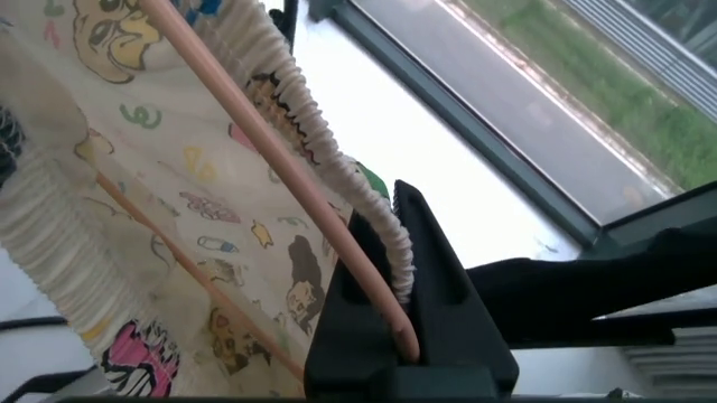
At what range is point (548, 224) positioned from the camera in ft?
3.56

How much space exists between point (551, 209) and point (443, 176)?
0.34 m

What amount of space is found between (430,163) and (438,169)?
1.14 inches

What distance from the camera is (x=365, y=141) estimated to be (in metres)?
1.10

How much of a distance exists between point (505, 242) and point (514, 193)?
166mm

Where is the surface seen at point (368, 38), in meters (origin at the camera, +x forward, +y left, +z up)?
(1.213, -0.039, 0.543)

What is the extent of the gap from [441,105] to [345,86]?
313 mm

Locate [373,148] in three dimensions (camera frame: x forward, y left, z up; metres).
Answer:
(1.094, -0.052, 0.157)

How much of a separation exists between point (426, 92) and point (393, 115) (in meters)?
0.14

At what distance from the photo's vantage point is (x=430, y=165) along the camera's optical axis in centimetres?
110.2

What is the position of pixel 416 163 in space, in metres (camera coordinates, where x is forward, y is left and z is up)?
(1.095, -0.180, 0.110)

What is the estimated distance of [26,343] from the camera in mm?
822

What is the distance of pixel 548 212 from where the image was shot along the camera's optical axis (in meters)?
1.09

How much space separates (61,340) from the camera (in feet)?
2.74

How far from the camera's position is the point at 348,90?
3.794 ft

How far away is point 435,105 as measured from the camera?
3.819 feet

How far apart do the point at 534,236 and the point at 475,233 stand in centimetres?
18.5

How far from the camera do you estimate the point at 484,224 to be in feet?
3.47
